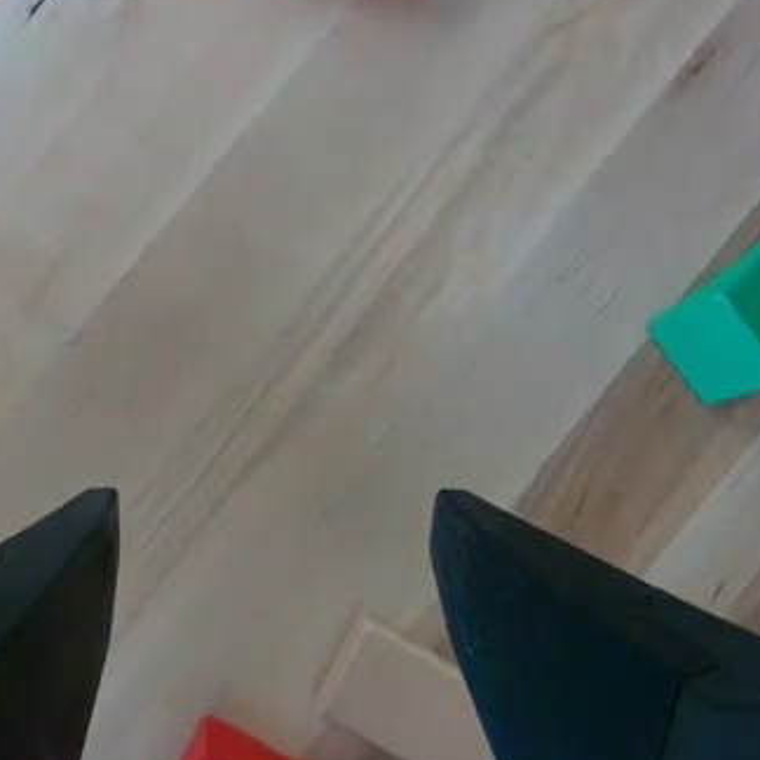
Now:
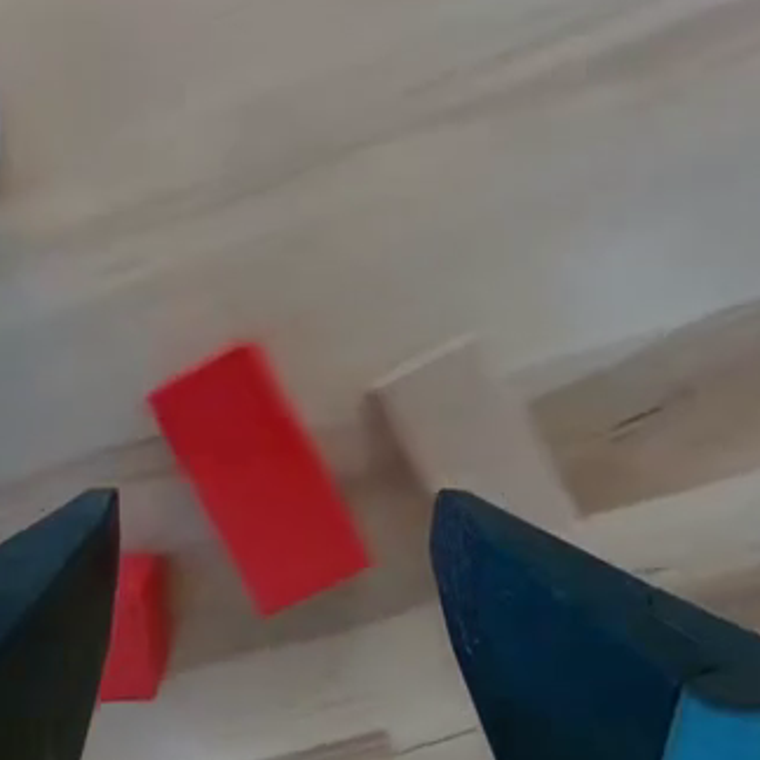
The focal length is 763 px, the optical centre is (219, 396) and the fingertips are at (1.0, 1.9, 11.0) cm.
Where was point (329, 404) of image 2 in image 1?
[298, 732]
